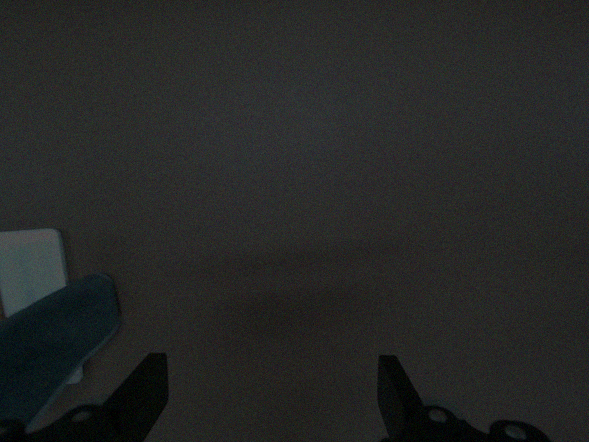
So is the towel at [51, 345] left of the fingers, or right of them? For the towel at [51, 345], it's left.
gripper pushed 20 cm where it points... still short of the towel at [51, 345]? yes
